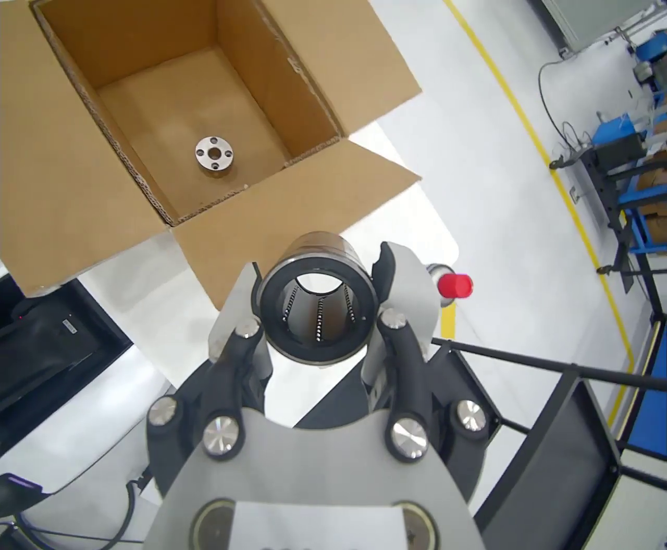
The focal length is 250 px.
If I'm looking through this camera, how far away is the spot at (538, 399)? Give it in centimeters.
About 149.5 cm.
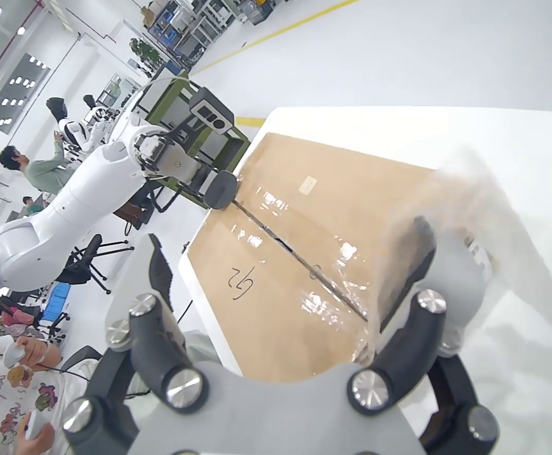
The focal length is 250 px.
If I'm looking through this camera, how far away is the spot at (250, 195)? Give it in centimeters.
About 34.5 cm.
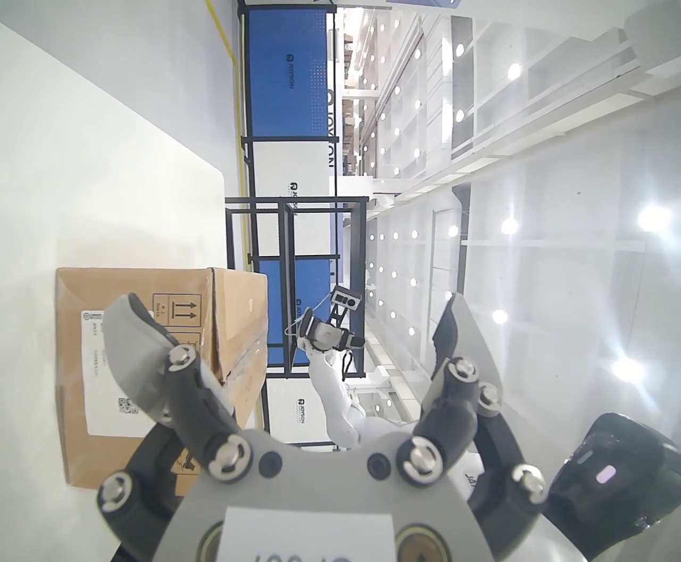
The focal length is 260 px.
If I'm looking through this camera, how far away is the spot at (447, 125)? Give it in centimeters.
About 505.9 cm.
